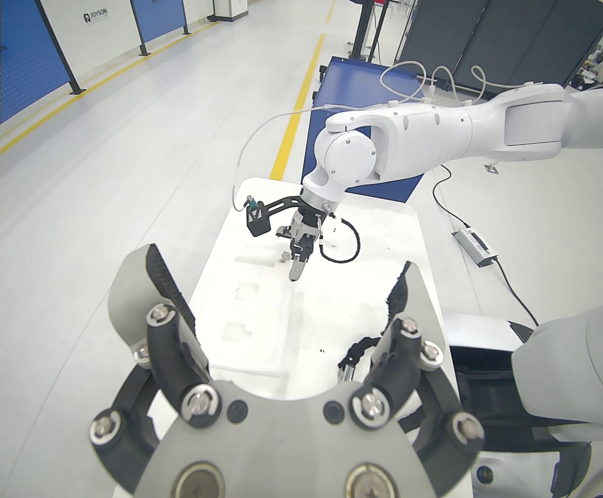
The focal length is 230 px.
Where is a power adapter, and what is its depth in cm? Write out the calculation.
Location: (475, 245)
Edges: (461, 228), (491, 264)
Span in the image = √((491 - 461)² + (264 - 228)²) = 47 px
Physical span ≈ 29.0 cm
Depth = focal length × physical span / span in the image = 230 × 29.0 / 47 = 141.9 cm
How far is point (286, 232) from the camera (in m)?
0.494
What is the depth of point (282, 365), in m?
0.447
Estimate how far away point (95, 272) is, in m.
1.173
